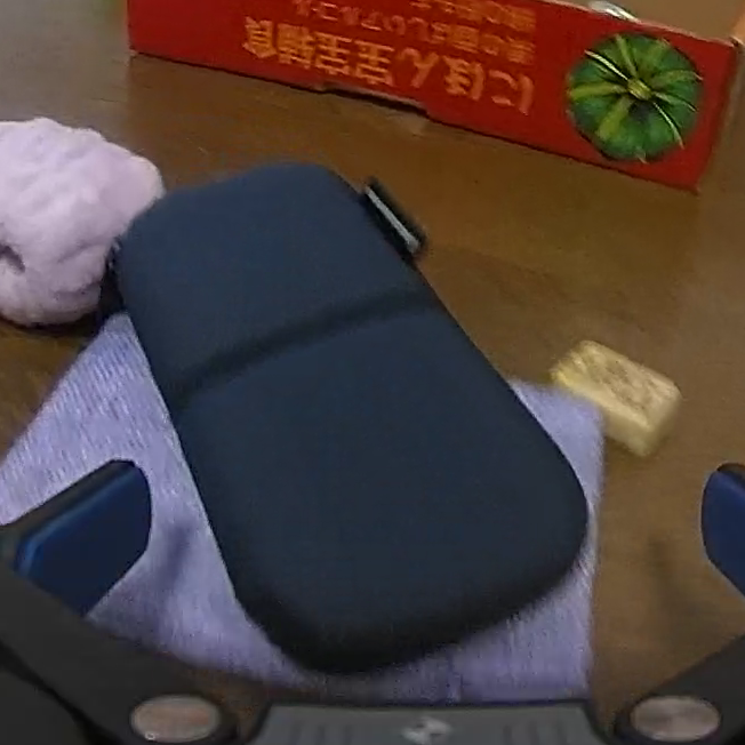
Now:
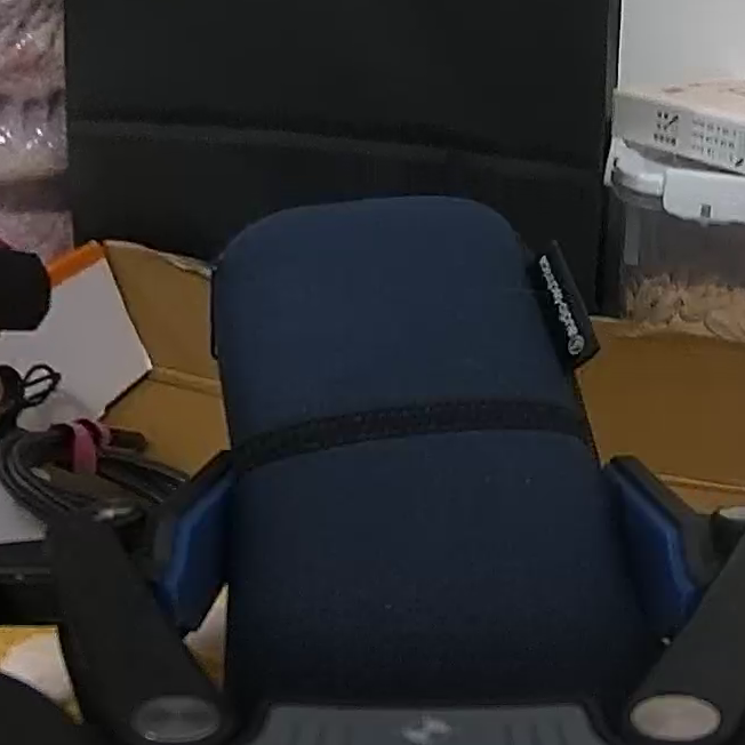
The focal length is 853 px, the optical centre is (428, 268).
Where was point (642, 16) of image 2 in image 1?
out of view
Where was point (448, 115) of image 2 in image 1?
out of view
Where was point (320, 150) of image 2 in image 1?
out of view
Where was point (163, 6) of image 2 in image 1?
out of view
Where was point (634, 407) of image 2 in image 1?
out of view
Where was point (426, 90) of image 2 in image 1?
out of view
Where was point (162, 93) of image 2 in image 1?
out of view
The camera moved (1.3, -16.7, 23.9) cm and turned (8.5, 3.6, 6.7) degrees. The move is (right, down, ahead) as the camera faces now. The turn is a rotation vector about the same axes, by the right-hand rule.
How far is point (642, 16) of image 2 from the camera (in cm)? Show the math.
In image 1: out of view, so can't triangulate
Estimated depth ≈ 40.1 cm
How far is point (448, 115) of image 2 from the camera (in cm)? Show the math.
In image 1: out of view, so can't triangulate
Estimated depth ≈ 32.6 cm
